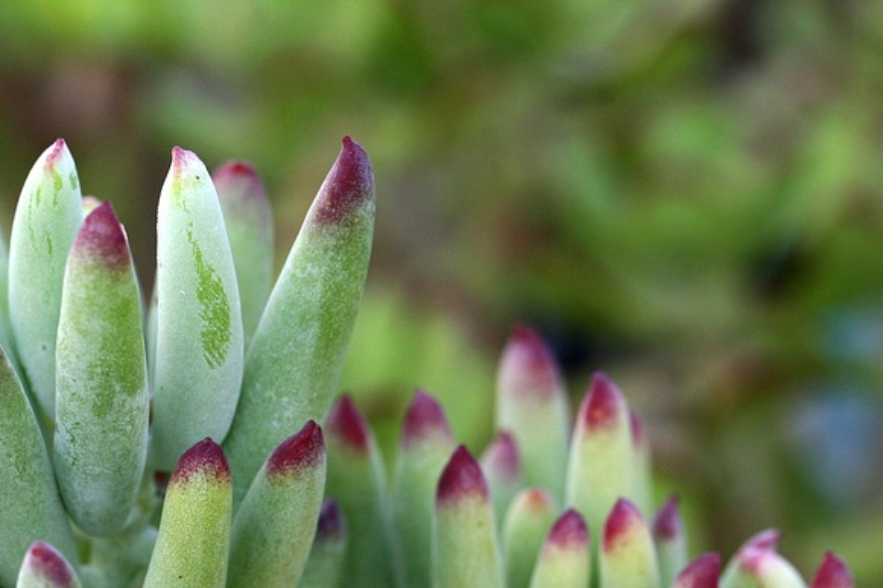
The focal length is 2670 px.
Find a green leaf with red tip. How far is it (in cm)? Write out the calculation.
Pixel: (309, 318)
Edges: (242, 490), (363, 151)
Apparent size = √((363 − 242)² + (490 − 151)²) = 360 px
Actual size ≈ 4.1 cm
Distance from the camera = focal length × actual size / apparent size = 2670 × 4.1 / 360 = 30.4 cm
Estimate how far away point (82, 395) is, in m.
0.293
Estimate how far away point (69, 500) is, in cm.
30.6
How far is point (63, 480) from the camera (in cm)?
30.4
